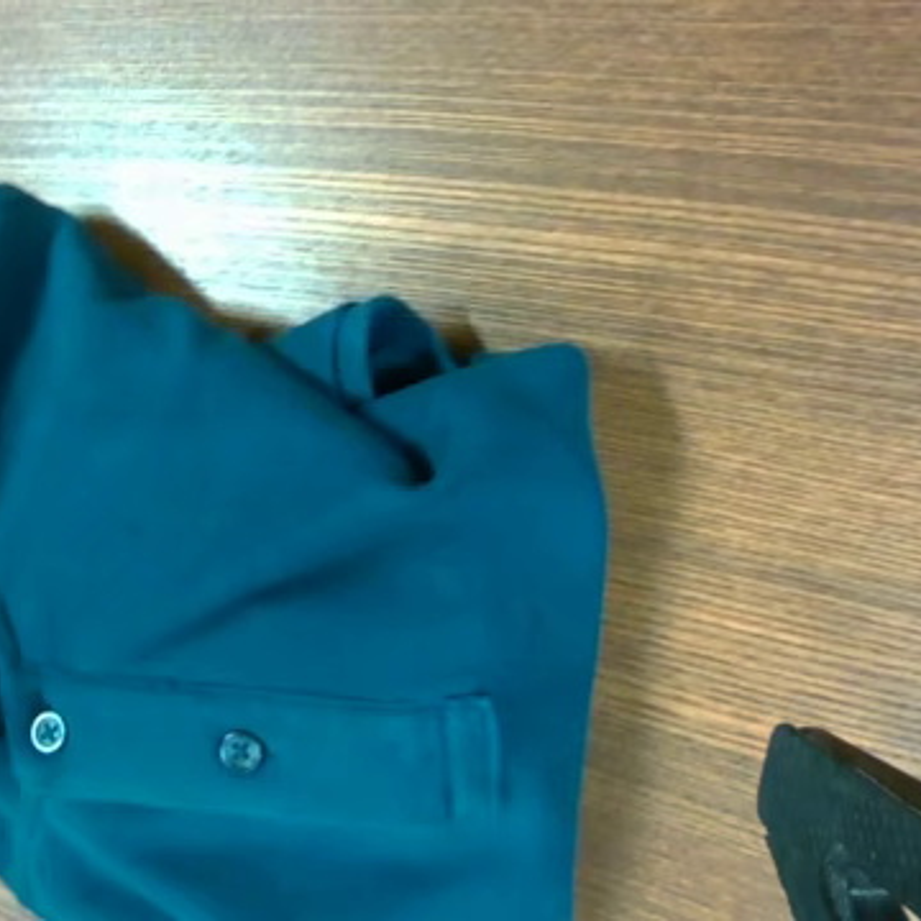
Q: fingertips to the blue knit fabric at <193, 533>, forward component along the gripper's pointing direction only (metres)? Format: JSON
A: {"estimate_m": 0.119}
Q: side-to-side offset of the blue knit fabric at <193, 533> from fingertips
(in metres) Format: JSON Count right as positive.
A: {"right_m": -0.050}
